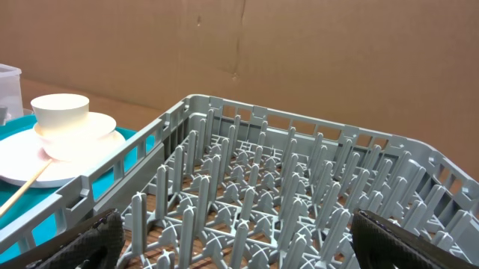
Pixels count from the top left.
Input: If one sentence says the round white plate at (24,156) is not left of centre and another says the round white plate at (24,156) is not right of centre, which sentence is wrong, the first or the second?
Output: the first
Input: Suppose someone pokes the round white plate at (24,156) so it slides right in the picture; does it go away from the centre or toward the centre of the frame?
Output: toward the centre
